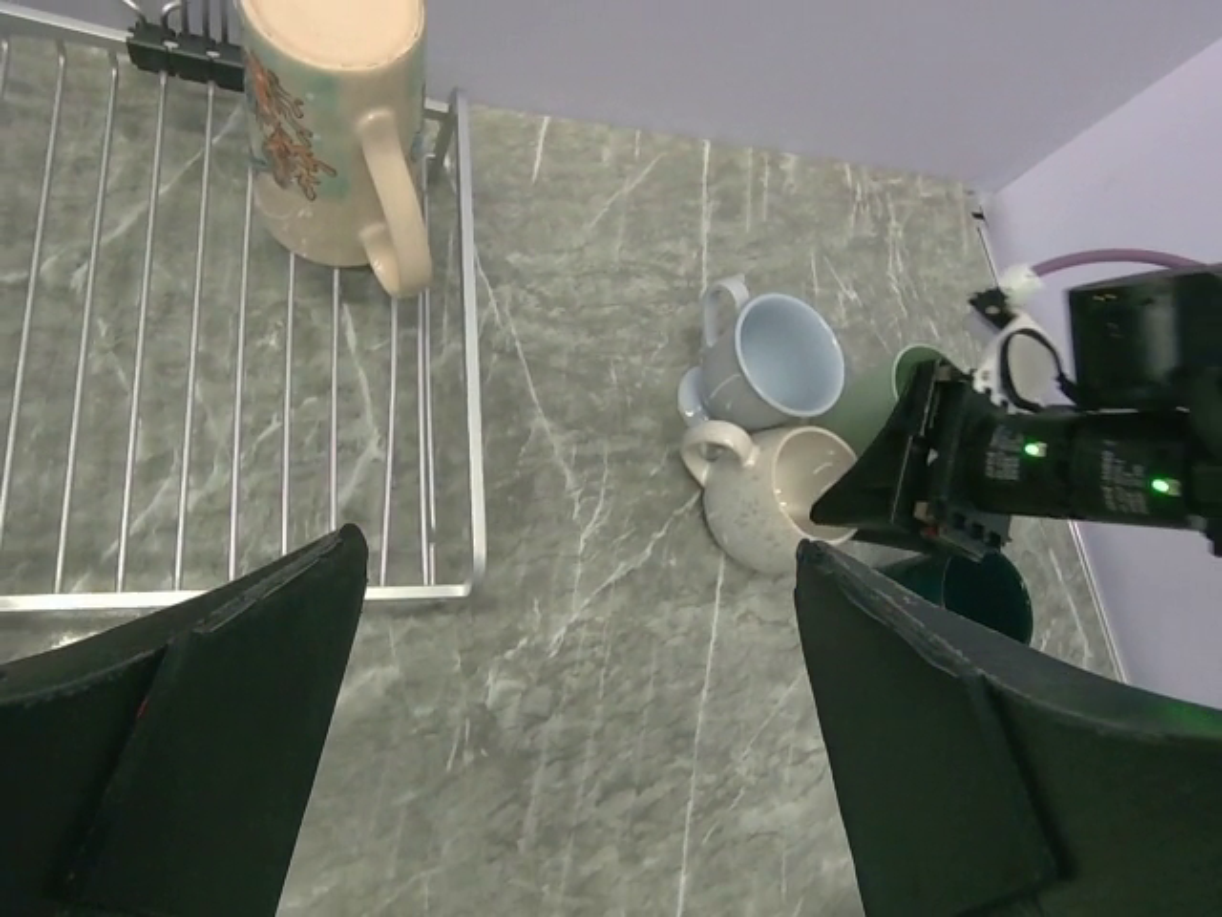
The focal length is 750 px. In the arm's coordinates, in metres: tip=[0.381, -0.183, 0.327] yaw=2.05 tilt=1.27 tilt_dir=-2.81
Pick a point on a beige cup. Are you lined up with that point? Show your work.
Beige cup: pixel (327, 115)
Spot straight below the gripper: (359, 668)
Gap right in the picture: about -0.064 m
Gap up in the picture: about 0.215 m
Picture right, in the arm's axes = (cos(yaw), sin(yaw)) = (cos(2.05), sin(2.05)) = (-0.461, 0.887)
Picture up, in the arm's axes = (-sin(yaw), cos(yaw)) = (-0.887, -0.461)
Move = gap right * picture right + gap up * picture up = -0.064 * (-0.461, 0.887) + 0.215 * (-0.887, -0.461) = (-0.161, -0.156) m
Target = tip + move = (0.381, -0.183) + (-0.161, -0.156) = (0.220, -0.339) m
Distance to move = sqrt((-0.161)^2 + (-0.156)^2) = 0.224 m
Lined up (within 0.02 m)? 0.224 >= 0.02, so no
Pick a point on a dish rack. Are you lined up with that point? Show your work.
Dish rack: pixel (472, 423)
Spot straight below the gripper: (359, 668)
Gap right in the picture: about 0.046 m
Gap up in the picture: about 0.146 m
Picture right, in the arm's axes = (cos(yaw), sin(yaw)) = (cos(2.05), sin(2.05)) = (-0.461, 0.887)
Picture up, in the arm's axes = (-sin(yaw), cos(yaw)) = (-0.887, -0.461)
Move = gap right * picture right + gap up * picture up = 0.046 * (-0.461, 0.887) + 0.146 * (-0.887, -0.461) = (-0.151, -0.027) m
Target = tip + move = (0.381, -0.183) + (-0.151, -0.027) = (0.230, -0.210) m
Distance to move = sqrt((-0.151)^2 + (-0.027)^2) = 0.153 m
Lined up (within 0.02 m)? 0.153 >= 0.02, so no
